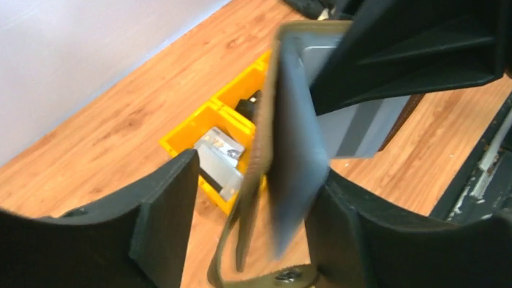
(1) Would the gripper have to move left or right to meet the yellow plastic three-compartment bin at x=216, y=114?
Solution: left
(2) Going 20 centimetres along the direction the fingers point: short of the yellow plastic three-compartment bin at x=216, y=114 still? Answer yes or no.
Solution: Yes.
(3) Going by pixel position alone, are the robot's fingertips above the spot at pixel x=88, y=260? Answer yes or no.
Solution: Yes.
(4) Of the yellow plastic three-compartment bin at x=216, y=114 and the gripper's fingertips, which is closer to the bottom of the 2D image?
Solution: The gripper's fingertips.
